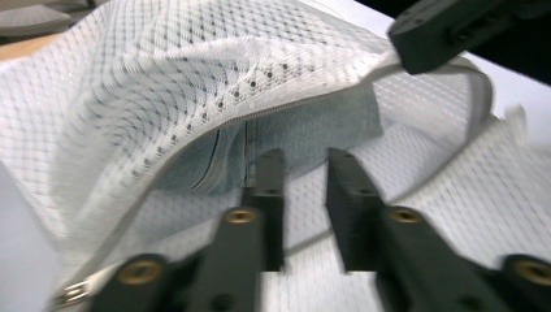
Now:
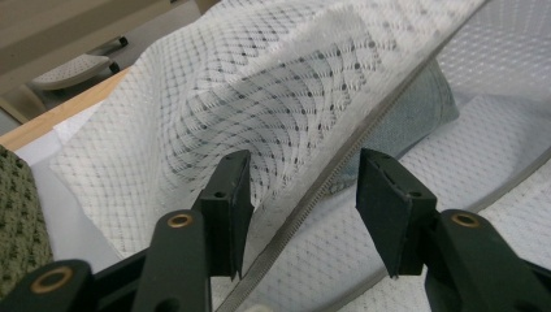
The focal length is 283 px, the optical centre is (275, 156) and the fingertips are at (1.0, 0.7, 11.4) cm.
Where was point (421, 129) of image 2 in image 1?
[348, 139]
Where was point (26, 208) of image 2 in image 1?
out of view
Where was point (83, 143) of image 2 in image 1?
[10, 84]
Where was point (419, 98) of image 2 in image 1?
[349, 110]
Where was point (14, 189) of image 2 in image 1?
out of view
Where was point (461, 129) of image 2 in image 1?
[382, 146]
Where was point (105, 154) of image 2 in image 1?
[34, 99]
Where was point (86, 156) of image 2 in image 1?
[10, 97]
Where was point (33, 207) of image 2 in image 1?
out of view
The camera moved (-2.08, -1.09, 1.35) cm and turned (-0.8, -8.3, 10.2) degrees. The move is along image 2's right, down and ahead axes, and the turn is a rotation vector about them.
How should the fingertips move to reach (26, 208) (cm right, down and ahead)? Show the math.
Same point in image 1: out of view, so can't triangulate
Depth by eye ≈ 22.7 cm
Right of the camera ≈ -20.2 cm
Down from the camera ≈ 4.2 cm
Offset = (right, down, depth) − fingertips = (-20.2, 4.2, 22.7) − (1.0, 0.7, 11.4) = (-21.2, 3.5, 11.3) cm
Between the fingers? no
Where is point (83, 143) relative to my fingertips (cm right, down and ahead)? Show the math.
Same point in image 1: (10, 84)
Lens distortion: small
With the camera's turn undone = (10, 84) rotated by (0.8, 8.3, -10.2) degrees = (70, 128)
Disparity in y = 128 − 143 = -15 px
Pixels from centre = 128 − 156 = -28 px
Depth = (focal length × move down − pixels from centre × move ahead) / disparity = (283 × (-1.09) − (-28) × 1.35) / (-15) = (-308.47 − (-37.8)) / (-15) = -270.67 / (-15) = 18.0 cm
Right of the camera = (x − centre x) × depth / focal length = (83 − 275) × 18.0 / 283 = -12.2 cm
Down from the camera = (y − centre y) × depth / focal length = (143 − 156) × 18.0 / 283 = -0.8 cm
Offset = (right, down, depth) − fingertips = (-12.2, -0.8, 18.0) − (1.0, 0.7, 11.4) = (-13.2, -1.5, 6.6) cm
Between the fingers? no
